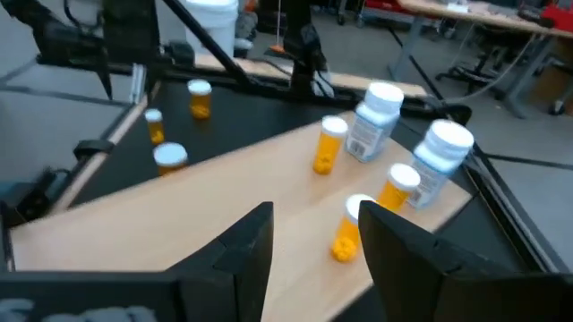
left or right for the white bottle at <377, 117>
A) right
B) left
A)
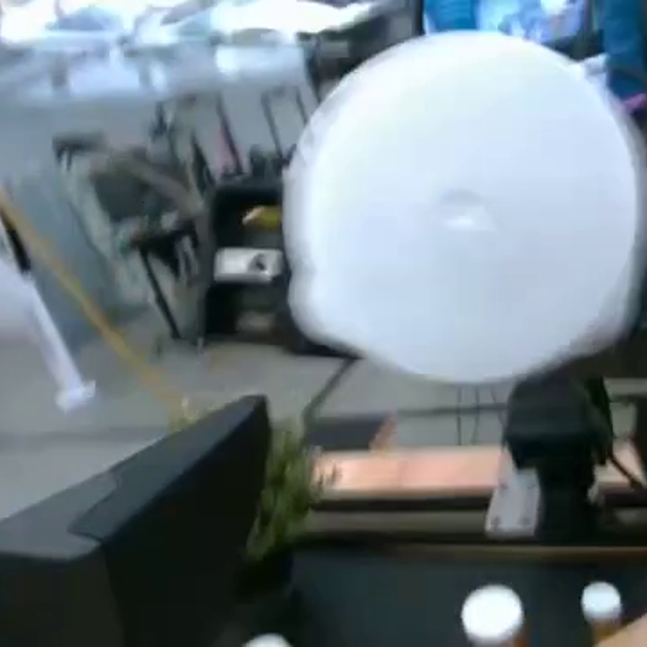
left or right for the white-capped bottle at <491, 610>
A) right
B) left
A)
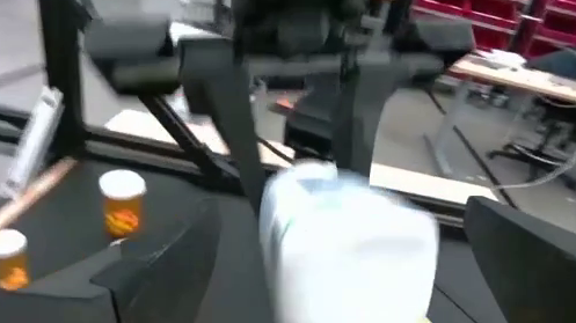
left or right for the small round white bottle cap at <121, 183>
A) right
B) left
B)
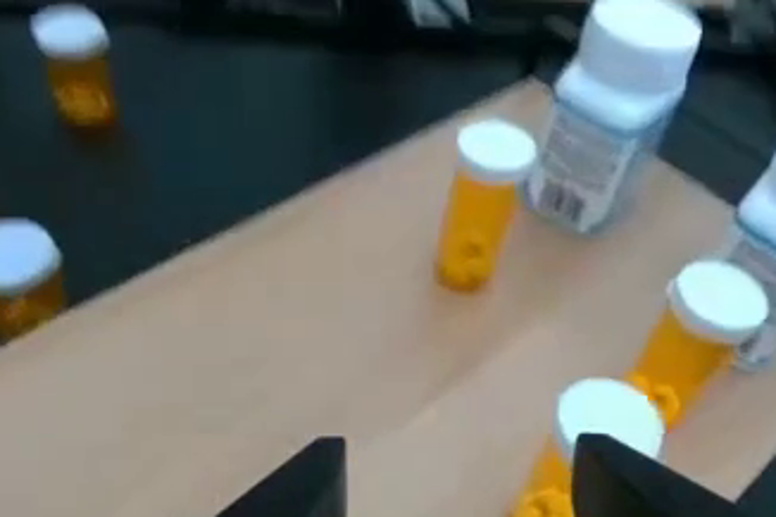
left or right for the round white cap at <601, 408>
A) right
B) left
A)
